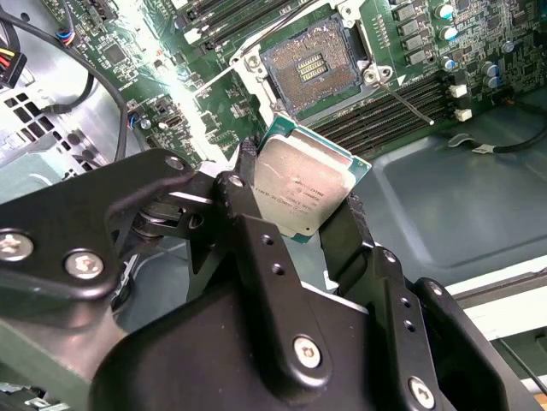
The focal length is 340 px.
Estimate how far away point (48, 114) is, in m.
0.271
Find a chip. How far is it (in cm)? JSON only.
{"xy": [301, 183], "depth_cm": 14.7}
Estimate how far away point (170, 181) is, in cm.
10.0
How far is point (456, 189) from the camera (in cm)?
22.3
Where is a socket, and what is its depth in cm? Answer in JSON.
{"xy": [309, 69], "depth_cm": 24.3}
